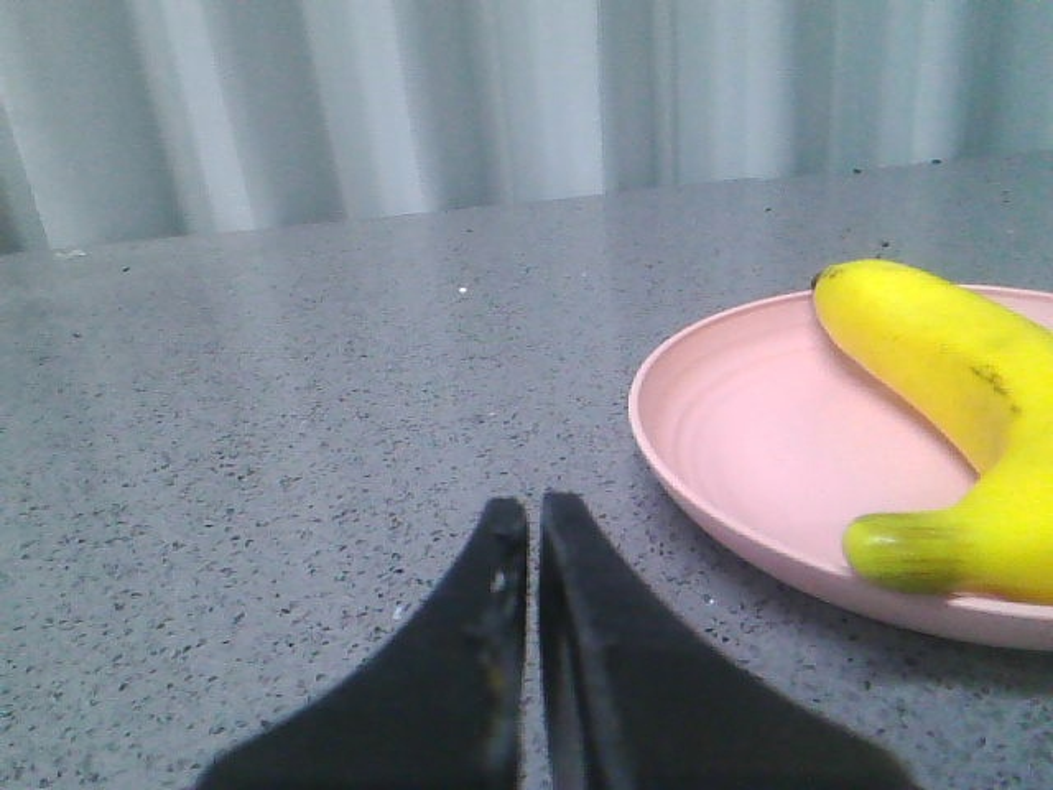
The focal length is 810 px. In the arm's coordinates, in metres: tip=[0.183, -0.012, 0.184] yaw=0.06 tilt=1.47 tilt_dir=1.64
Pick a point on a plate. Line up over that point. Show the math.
Plate: at (749, 446)
Spot straight below the gripper: below the picture
Error right in the picture ≈ 0.078 m
Error up in the picture ≈ 0.155 m
Picture right, in the arm's axes = (cos(yaw), sin(yaw)) = (cos(0.06), sin(0.06)) = (0.998, 0.060)
Picture up, in the arm's axes = (-sin(yaw), cos(yaw)) = (-0.060, 0.998)
Move = error right × picture right + error up × picture up = 0.078 × (0.998, 0.060) + 0.155 × (-0.060, 0.998) = (0.069, 0.159) m
Target = tip + move = (0.183, -0.012) + (0.069, 0.159) = (0.252, 0.147) m
Distance to move = √(0.069² + 0.159²) = 0.173 m
Lined up to begin with (within 0.02 m)? 0.173 ≥ 0.02, so no
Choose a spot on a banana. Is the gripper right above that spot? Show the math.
Banana: at (964, 413)
Spot straight below the gripper: below the picture
Error right in the picture ≈ 0.133 m
Error up in the picture ≈ 0.125 m
Picture right, in the arm's axes = (cos(yaw), sin(yaw)) = (cos(0.06), sin(0.06)) = (0.998, 0.060)
Picture up, in the arm's axes = (-sin(yaw), cos(yaw)) = (-0.060, 0.998)
Move = error right × picture right + error up × picture up = 0.133 × (0.998, 0.060) + 0.125 × (-0.060, 0.998) = (0.125, 0.133) m
Target = tip + move = (0.183, -0.012) + (0.125, 0.133) = (0.308, 0.121) m
Distance to move = √(0.125² + 0.133²) = 0.183 m
Lined up (within 0.02 m)? 0.183 ≥ 0.02, so no
